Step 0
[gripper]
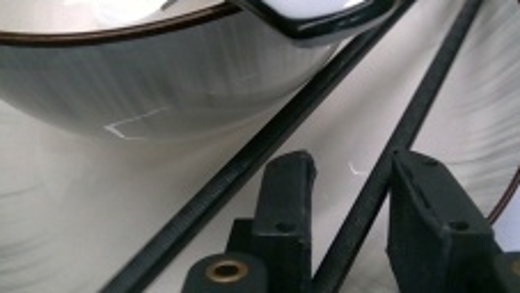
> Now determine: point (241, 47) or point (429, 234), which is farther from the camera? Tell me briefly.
Farther: point (241, 47)
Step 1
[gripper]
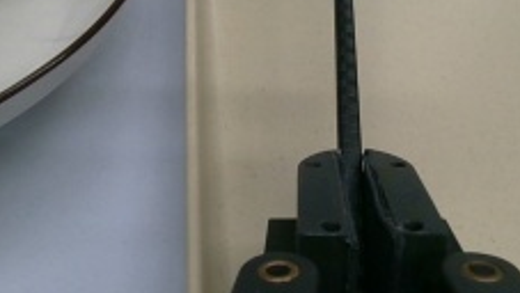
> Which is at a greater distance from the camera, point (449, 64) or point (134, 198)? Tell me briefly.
Point (449, 64) lies farther out.
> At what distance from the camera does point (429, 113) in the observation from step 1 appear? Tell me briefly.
It's about 6.2 inches away.
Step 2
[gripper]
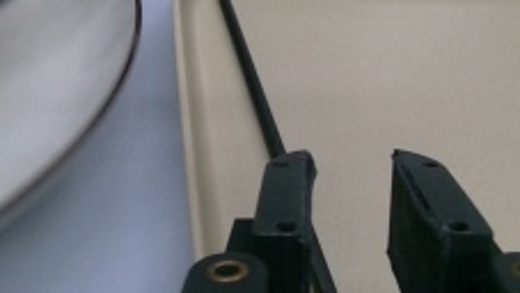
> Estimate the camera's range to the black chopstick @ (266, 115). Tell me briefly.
6.7 inches, roughly.
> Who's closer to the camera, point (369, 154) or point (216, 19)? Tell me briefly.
Closer: point (369, 154)
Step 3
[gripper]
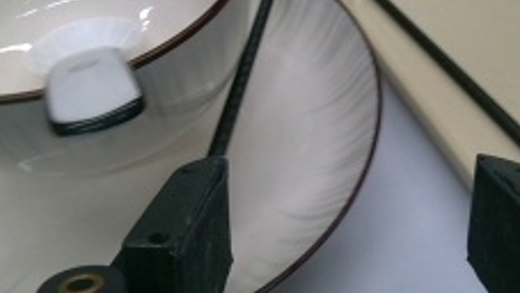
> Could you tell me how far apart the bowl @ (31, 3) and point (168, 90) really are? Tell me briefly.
They're about 3.4 inches apart.
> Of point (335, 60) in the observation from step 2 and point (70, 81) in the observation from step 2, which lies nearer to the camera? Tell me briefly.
The nearer one is point (70, 81) in the observation from step 2.
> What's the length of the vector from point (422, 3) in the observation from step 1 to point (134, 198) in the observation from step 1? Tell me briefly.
I get 5.4 inches.
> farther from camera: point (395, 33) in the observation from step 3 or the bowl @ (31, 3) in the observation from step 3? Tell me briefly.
I'd go with point (395, 33) in the observation from step 3.
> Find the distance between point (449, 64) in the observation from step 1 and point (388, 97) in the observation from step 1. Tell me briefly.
Somewhere around 1.3 inches.
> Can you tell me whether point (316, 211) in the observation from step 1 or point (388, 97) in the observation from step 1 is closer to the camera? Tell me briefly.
Point (316, 211) in the observation from step 1.
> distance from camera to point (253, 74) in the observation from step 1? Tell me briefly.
It's roughly 6.1 inches from the lens.
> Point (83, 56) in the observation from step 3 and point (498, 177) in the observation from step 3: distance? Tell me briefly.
That's roughly 3.4 inches.
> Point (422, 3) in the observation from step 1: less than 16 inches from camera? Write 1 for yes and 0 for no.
1
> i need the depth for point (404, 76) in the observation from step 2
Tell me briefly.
Its depth is about 7.7 inches.
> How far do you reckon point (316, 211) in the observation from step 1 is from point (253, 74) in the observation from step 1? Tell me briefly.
Approximately 3.2 inches.
